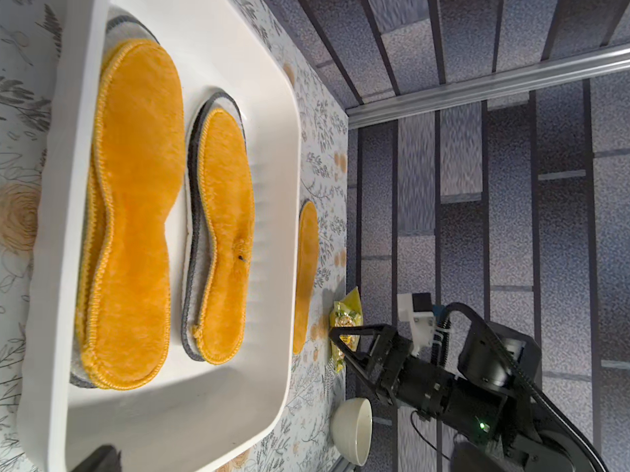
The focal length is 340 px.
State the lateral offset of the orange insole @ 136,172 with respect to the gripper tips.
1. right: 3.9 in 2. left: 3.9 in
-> 2. left: 3.9 in
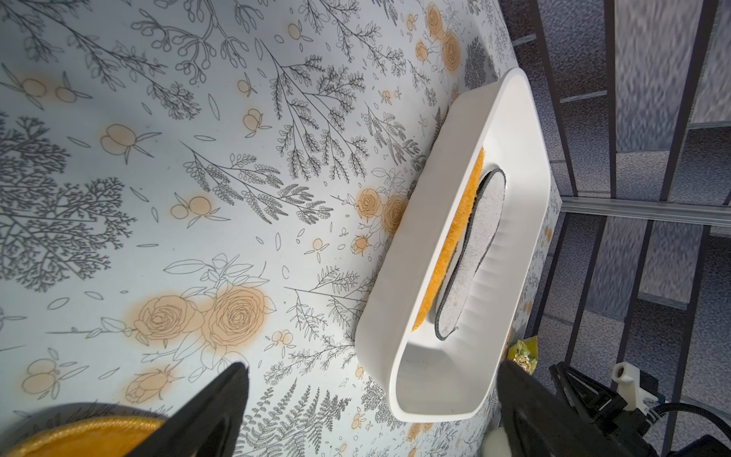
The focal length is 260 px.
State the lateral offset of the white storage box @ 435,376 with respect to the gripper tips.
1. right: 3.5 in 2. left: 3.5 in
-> 1. right: 3.5 in
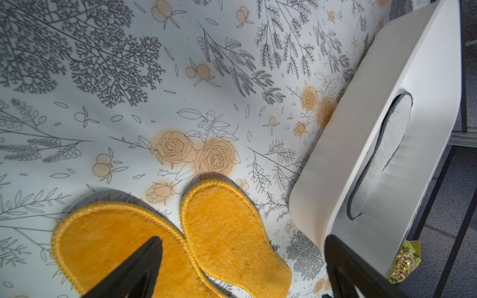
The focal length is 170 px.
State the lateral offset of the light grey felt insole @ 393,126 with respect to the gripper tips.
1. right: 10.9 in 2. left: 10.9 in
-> 1. right: 10.9 in
